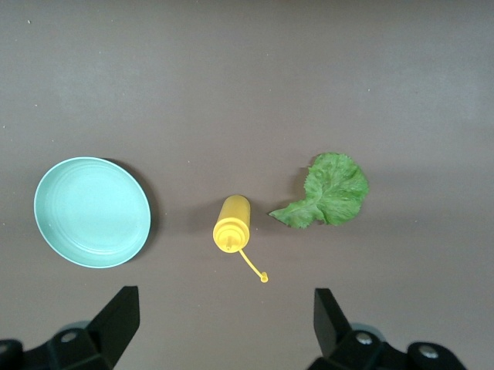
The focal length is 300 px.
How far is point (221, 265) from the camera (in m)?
0.546
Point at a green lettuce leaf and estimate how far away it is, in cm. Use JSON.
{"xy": [336, 186], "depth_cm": 50.1}
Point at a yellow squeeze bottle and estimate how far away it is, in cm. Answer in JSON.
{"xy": [230, 233], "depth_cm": 37.3}
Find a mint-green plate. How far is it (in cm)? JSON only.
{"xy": [91, 207], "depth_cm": 52.0}
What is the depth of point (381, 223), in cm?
52.2
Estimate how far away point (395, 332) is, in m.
0.571
